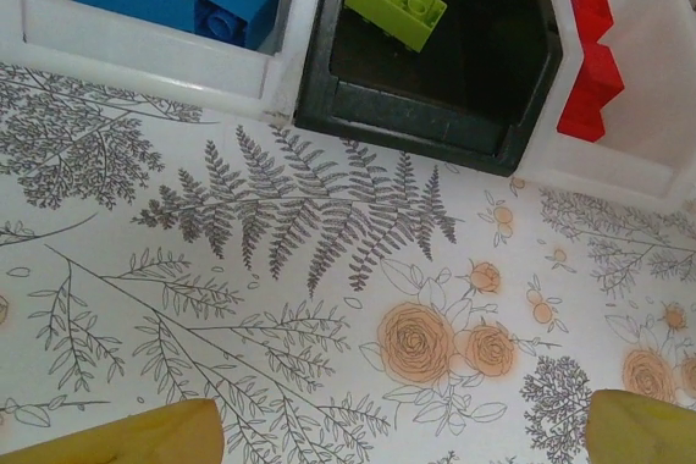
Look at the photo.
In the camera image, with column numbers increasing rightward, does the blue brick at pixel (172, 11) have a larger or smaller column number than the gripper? Smaller
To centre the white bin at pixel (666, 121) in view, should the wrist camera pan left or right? Right
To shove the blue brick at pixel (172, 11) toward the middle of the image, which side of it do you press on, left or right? Left
